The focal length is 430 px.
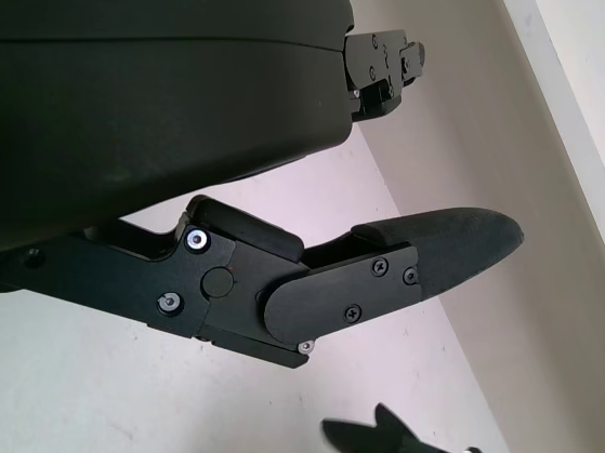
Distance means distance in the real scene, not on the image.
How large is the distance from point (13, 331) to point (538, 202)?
1.770ft

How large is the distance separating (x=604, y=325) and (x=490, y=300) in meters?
0.139

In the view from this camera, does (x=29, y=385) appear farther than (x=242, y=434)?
No

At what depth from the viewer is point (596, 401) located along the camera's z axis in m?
0.569

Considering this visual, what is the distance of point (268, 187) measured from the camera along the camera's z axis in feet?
1.261

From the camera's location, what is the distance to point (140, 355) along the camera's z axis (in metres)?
0.211

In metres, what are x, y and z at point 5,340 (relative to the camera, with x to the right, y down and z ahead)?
(-0.117, 0.045, 0.168)

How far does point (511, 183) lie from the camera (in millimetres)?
527

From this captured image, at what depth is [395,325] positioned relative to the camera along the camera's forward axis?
0.470m

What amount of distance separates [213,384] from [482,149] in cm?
44.5

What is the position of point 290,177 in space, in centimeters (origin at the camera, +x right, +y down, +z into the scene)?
(-1.2, -4.8, 42.4)

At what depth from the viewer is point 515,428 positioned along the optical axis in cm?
65.1

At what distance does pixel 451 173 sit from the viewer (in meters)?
0.567

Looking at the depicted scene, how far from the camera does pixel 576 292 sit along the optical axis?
0.531 meters

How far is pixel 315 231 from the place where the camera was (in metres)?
0.423

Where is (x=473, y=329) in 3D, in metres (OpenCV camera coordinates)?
(0.258, 0.155, 0.628)

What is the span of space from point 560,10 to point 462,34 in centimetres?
10.5

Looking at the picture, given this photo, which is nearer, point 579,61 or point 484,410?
point 579,61

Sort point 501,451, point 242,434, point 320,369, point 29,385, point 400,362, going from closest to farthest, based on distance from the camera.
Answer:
1. point 29,385
2. point 242,434
3. point 320,369
4. point 400,362
5. point 501,451

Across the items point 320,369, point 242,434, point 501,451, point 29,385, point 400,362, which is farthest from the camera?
point 501,451

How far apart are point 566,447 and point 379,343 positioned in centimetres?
43.2

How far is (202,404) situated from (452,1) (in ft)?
1.628
